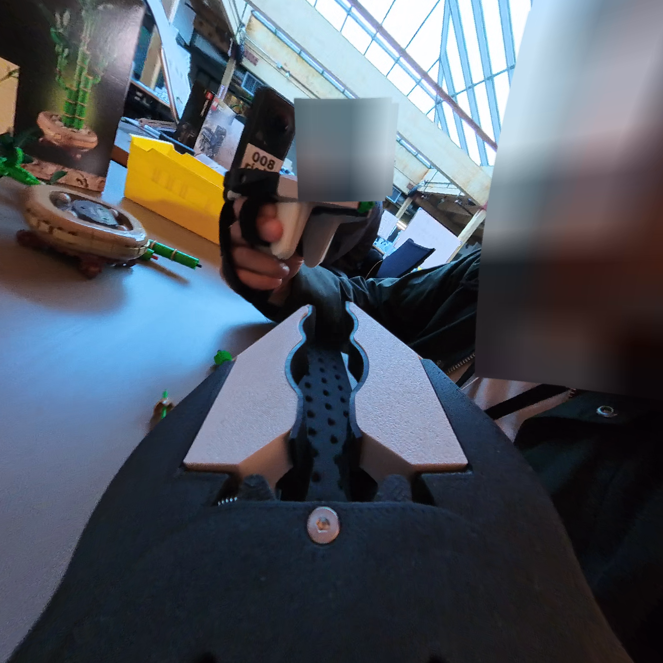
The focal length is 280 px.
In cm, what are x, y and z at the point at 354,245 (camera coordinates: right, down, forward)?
(10.0, -36.7, 119.1)

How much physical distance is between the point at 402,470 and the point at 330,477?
17.6 cm

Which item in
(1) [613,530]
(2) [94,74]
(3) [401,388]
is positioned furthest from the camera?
(2) [94,74]

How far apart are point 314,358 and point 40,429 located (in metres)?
0.249

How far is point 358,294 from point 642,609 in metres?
0.396

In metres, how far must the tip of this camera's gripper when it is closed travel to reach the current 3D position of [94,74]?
0.504

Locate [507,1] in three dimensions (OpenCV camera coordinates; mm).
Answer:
(2897, -5443, 4589)

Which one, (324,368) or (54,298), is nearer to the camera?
(54,298)

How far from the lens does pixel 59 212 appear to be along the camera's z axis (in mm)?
247

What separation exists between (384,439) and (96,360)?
0.786 feet

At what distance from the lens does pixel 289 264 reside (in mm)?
276

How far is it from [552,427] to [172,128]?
163.9 cm

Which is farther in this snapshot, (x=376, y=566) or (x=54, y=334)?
(x=54, y=334)

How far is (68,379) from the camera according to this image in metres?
0.189

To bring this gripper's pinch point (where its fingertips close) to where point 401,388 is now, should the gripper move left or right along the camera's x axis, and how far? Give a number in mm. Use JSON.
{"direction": "right", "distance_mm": 22}

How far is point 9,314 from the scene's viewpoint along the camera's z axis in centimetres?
20.3

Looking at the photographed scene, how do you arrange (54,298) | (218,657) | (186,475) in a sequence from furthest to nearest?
(54,298) > (186,475) > (218,657)

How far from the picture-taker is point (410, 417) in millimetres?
75

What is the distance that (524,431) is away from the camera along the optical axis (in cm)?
26.5

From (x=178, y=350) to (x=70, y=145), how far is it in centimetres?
37.6

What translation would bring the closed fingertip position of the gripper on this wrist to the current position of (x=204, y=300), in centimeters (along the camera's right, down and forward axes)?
(-16.8, -2.7, 21.7)

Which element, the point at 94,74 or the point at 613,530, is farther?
the point at 94,74

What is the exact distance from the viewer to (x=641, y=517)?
0.584ft

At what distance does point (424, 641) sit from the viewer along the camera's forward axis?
0.126 feet

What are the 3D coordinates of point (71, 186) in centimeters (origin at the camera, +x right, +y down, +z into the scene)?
(-39.4, -22.1, 42.3)

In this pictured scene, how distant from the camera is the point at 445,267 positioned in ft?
1.427

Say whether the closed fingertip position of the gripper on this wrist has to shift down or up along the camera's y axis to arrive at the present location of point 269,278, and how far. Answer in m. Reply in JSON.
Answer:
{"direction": "up", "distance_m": 0.036}
